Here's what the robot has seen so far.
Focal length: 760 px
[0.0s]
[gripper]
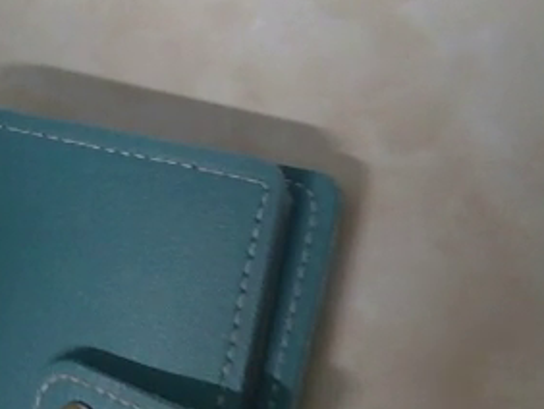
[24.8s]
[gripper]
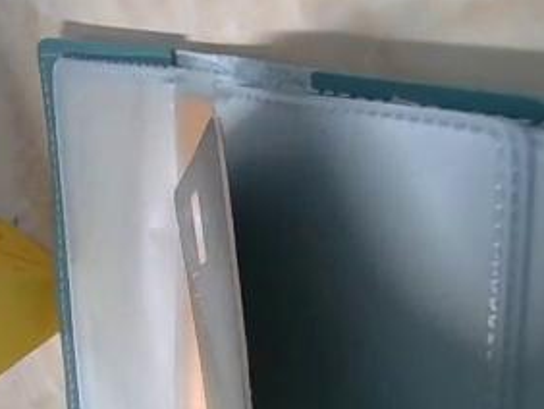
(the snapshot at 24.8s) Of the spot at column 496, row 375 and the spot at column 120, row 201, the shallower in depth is the spot at column 496, row 375.
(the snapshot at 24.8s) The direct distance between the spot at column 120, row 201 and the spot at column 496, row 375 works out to 9.3 cm.
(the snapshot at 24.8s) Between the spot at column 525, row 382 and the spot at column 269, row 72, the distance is 6.0 cm.
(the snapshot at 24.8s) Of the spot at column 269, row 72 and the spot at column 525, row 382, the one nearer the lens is the spot at column 525, row 382.
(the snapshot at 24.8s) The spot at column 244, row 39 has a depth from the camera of 12.7 cm.
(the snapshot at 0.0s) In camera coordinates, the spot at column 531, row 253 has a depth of 11.9 cm.
